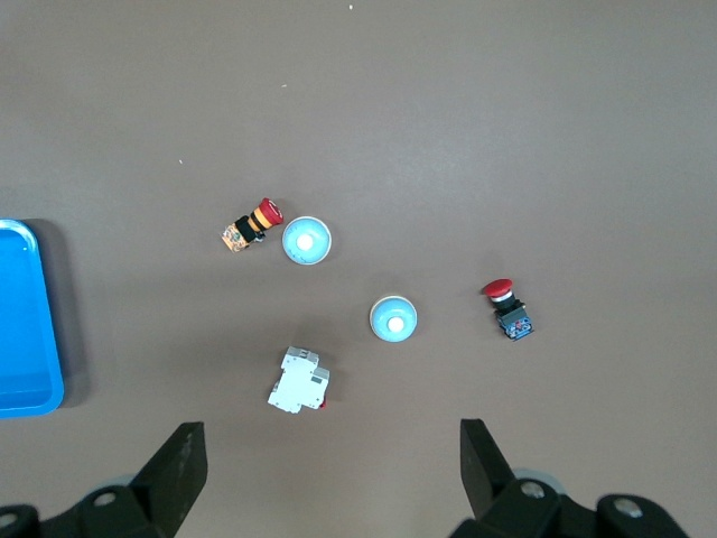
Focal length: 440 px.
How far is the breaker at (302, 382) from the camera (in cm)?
57.3
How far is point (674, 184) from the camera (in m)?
0.573
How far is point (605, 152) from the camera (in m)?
0.567
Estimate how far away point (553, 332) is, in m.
0.601
